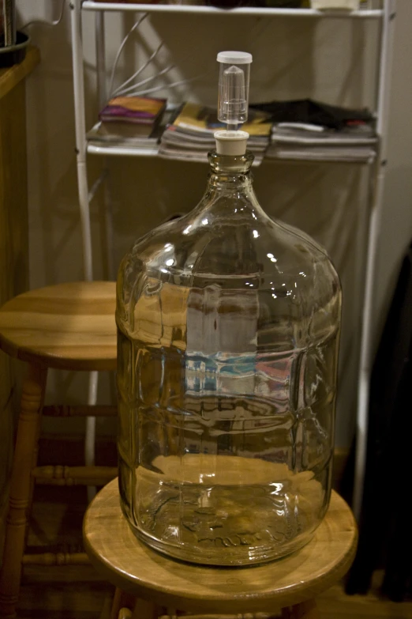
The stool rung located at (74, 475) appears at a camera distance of 197 cm.
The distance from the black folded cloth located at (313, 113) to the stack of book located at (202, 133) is 20 cm.
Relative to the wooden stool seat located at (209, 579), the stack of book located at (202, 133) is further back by 58 cm.
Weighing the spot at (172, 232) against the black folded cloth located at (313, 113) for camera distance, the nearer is the spot at (172, 232).
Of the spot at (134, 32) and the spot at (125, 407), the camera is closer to the spot at (125, 407).
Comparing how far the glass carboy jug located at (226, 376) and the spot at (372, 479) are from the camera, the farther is the spot at (372, 479).
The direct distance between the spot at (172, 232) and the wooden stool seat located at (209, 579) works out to 40 cm.
